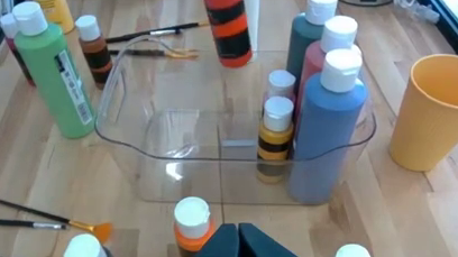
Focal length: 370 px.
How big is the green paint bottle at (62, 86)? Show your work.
Actual size ~ 16.0 cm
Edge pixels: (22, 3), (85, 134)
Size in pixels = sqrt((85 - 22)**2 + (134 - 3)**2) = 145 px
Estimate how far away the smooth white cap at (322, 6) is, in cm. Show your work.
Actual size ~ 2.7 cm
Edge pixels: (306, 4), (335, 9)
Size in pixels = sqrt((335 - 306)**2 + (9 - 4)**2) = 29 px
Depth = focal length * actual size / size in pixels = 370 * 2.7 / 29 = 34.4 cm
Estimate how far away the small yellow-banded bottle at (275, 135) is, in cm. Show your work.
Actual size ~ 8.3 cm
Edge pixels: (271, 183), (279, 96)
Size in pixels = sqrt((279 - 271)**2 + (183 - 96)**2) = 87 px
Depth = focal length * actual size / size in pixels = 370 * 8.3 / 87 = 35.3 cm
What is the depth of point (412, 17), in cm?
59.8
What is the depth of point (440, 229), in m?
0.37
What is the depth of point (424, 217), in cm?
37.5
